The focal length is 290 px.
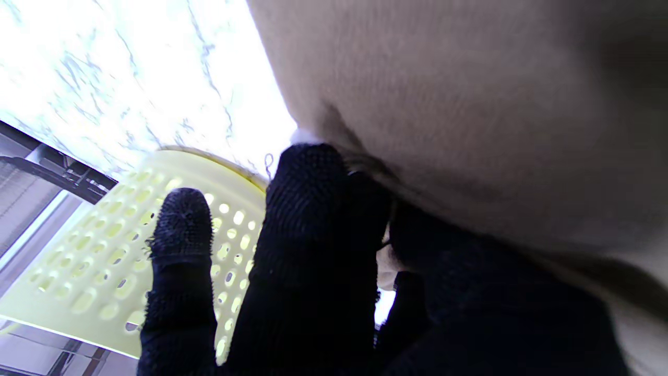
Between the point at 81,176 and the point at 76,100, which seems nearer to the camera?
the point at 76,100

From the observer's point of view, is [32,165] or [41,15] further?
[32,165]

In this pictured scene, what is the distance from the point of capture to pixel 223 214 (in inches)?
10.22

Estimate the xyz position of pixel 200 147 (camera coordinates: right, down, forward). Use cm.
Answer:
(-12.1, -4.1, 27.2)

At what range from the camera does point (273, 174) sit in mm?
268

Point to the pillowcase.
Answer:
(469, 104)

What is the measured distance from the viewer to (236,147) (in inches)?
9.80

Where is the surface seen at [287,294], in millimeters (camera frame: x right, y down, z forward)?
(-10, 26, 72)

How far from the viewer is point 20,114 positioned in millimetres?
352

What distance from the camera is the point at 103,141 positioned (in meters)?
0.34

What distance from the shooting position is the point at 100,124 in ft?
0.98

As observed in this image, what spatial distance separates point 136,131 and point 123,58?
107 millimetres

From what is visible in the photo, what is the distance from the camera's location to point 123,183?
249 millimetres

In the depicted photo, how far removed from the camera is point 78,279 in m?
0.20

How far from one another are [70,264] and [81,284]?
19mm

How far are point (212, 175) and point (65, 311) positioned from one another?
0.14m

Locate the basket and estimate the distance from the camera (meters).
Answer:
[94, 260], 0.205 meters

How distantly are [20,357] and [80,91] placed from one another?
37.3 cm

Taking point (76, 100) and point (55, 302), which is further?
point (76, 100)
